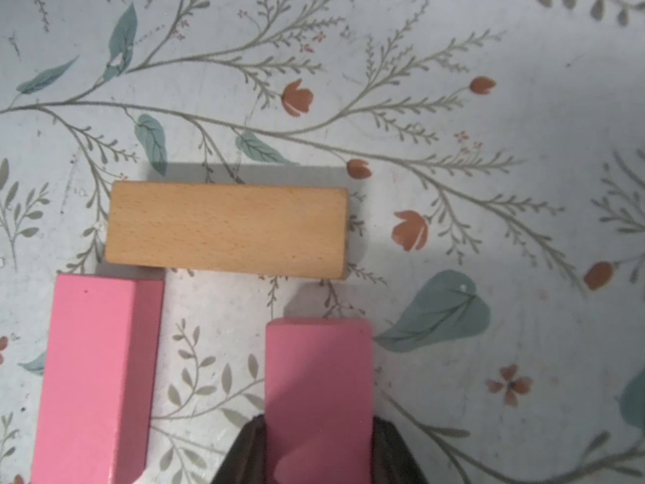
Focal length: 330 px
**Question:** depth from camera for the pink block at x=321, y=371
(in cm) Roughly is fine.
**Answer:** 8 centimetres.

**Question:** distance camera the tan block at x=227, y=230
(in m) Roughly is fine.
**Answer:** 0.10 metres.

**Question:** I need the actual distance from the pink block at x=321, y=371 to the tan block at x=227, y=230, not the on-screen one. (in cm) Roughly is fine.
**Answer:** 5 centimetres.

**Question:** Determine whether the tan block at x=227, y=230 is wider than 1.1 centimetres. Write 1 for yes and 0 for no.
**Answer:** 1

